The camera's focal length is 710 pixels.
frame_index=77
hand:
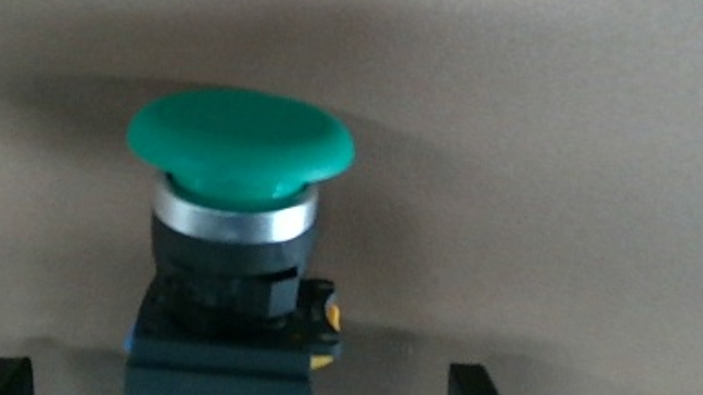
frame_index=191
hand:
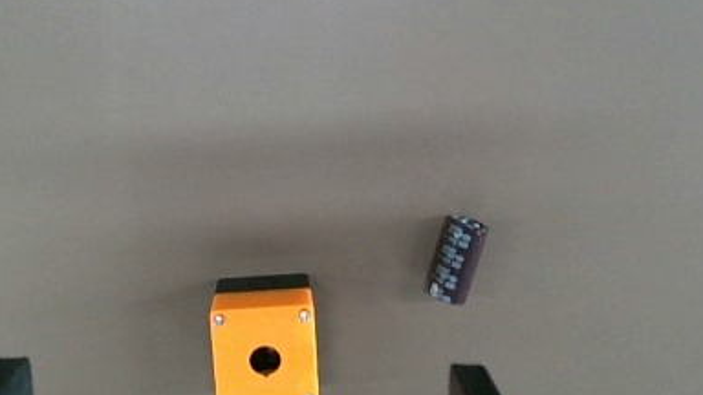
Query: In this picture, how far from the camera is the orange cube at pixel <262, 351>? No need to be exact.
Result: Around 52 cm
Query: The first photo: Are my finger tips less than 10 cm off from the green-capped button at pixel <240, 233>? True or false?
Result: True
